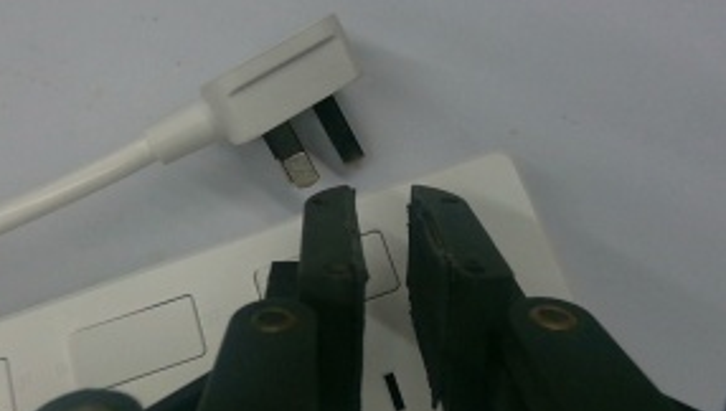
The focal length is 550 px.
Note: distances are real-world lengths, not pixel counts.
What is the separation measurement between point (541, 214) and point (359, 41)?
0.070m

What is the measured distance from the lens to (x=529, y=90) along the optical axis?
0.503 ft

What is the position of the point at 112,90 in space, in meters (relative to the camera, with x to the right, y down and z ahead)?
(-0.075, -0.035, 0.160)

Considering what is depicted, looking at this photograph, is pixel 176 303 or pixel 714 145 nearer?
pixel 176 303

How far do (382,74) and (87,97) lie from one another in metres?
0.088

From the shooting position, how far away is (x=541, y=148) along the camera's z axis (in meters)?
0.149

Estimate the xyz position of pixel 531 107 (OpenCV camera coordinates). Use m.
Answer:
(0.046, -0.027, 0.152)

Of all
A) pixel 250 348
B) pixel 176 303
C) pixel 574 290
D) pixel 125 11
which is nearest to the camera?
pixel 250 348

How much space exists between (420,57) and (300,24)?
37mm

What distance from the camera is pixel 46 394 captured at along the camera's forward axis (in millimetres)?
116

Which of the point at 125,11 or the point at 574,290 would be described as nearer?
the point at 574,290

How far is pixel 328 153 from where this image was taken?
0.152 m

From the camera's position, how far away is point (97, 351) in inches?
4.64

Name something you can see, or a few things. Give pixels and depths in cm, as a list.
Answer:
- strip [112,364]: 11.7 cm
- plug [285,97]: 12.2 cm

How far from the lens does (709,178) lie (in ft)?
0.477

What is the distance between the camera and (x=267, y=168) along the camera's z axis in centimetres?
15.2

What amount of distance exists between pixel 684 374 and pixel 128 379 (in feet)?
0.420

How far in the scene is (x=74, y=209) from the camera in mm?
152
